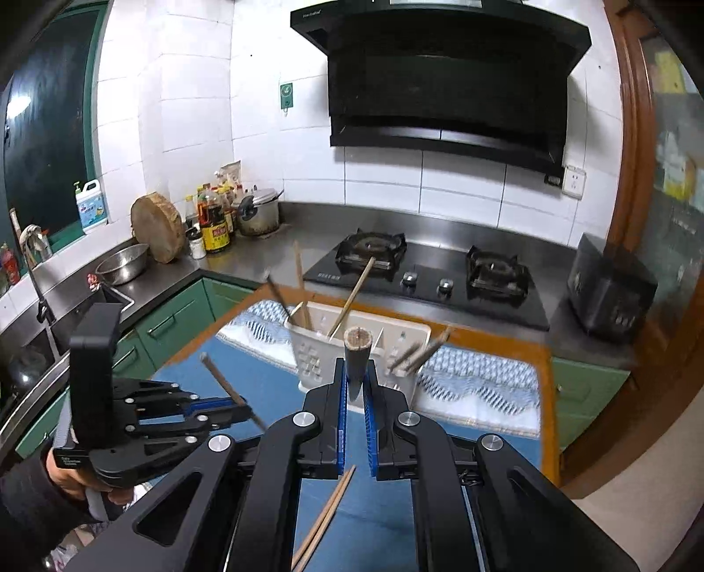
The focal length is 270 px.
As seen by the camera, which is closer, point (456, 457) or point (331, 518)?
point (456, 457)

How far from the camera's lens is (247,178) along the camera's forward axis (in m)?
1.253

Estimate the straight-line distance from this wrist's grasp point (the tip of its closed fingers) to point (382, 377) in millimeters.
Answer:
232

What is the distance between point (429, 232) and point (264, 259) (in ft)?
2.140

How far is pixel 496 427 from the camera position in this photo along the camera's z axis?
35.4 cm

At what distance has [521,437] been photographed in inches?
12.93

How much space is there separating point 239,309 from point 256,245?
48.3 cm

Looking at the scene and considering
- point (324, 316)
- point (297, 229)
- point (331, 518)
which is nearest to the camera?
point (331, 518)

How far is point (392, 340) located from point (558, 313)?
0.631 meters

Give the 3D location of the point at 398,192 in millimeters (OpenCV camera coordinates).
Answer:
(195, -435, 1027)

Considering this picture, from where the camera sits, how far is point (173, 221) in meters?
0.843

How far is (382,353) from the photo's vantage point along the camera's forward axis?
32.5cm

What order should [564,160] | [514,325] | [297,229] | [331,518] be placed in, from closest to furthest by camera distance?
[331,518] → [514,325] → [564,160] → [297,229]

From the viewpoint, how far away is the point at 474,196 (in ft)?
2.999

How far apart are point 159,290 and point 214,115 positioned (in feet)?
2.982

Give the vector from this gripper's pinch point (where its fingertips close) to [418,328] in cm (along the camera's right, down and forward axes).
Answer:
(9.0, 0.3, 22.8)

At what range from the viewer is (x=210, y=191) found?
942 mm

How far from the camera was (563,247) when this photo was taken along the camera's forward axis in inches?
32.33

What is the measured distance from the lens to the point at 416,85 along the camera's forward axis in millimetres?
695

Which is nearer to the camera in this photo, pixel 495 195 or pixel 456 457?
pixel 456 457

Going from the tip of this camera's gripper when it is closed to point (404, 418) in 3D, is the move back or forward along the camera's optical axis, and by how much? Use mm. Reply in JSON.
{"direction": "back", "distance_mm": 52}

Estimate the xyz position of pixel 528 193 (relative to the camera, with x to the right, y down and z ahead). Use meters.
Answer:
(0.673, -0.401, 0.811)

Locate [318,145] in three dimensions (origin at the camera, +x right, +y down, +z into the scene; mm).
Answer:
(-139, -670, 1038)

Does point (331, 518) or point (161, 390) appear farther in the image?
point (331, 518)

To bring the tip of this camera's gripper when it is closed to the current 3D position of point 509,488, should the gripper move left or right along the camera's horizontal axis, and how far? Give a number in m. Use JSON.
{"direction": "right", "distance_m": 0.037}

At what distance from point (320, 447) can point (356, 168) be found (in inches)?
44.70

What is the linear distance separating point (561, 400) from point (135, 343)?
1.370m
